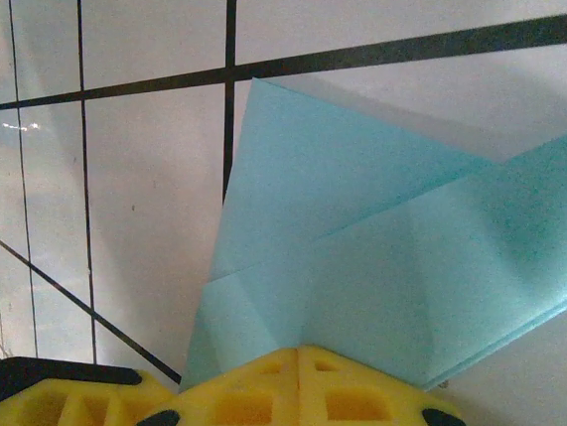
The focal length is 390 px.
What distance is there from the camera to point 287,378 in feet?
0.240

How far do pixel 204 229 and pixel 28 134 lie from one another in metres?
0.174

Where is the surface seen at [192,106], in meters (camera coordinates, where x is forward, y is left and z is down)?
(0.117, 0.027, -0.031)

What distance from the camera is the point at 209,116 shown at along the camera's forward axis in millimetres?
112

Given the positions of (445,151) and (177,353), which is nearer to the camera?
(445,151)

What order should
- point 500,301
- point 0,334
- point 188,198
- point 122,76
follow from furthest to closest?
point 0,334
point 122,76
point 188,198
point 500,301

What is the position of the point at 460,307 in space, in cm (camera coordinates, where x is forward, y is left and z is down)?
(6.7, -3.1, 1.6)

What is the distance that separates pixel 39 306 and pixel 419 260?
257mm

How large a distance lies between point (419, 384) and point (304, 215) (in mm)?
42

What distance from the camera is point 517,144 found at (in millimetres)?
60

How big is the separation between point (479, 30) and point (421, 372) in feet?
0.197

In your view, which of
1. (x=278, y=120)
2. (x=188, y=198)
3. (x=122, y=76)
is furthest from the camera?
(x=122, y=76)

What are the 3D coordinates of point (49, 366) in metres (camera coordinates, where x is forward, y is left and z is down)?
(0.112, 0.067, 0.044)

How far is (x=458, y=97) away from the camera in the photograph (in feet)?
0.215

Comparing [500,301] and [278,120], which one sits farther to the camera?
[278,120]

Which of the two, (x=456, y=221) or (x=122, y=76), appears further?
(x=122, y=76)

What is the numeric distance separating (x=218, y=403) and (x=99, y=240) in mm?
127

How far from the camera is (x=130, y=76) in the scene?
140 millimetres

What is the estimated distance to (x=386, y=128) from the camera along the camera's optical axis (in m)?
0.075

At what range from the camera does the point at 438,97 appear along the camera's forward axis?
6.8cm

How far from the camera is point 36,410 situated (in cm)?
10.3

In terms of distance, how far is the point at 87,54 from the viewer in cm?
16.3

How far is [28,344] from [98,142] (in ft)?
0.646
